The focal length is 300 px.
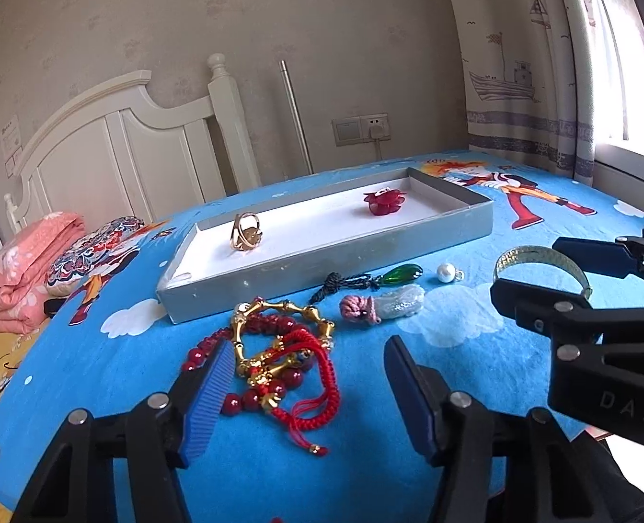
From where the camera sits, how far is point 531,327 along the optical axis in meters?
0.094

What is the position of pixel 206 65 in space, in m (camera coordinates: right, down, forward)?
(-0.366, -0.641, 0.752)

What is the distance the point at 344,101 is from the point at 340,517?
0.938 meters

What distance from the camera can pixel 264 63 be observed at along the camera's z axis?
2.481ft

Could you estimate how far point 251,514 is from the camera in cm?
8.3

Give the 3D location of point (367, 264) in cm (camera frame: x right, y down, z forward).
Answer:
(3.4, 0.2, 22.3)

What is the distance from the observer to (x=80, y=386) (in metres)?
0.158

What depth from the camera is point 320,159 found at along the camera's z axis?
0.897 metres

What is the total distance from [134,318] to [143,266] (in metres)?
0.138

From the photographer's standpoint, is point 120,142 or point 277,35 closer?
point 277,35

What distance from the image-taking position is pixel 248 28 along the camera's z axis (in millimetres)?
696

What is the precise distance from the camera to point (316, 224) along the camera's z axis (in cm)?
32.9

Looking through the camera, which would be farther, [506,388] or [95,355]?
[95,355]

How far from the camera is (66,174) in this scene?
86.4cm

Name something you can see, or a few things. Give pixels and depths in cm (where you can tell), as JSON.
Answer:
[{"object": "pale jade charm", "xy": [383, 306], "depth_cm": 17.0}, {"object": "gold bangle", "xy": [543, 257]}, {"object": "pearl", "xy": [446, 271], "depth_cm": 19.0}, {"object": "gold ring", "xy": [245, 233]}, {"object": "green pendant", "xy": [402, 274], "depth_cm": 20.6}, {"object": "grey tray", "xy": [455, 234], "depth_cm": 22.9}]

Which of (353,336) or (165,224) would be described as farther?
(165,224)

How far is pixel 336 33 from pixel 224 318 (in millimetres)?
901

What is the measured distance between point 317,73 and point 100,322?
2.813 ft
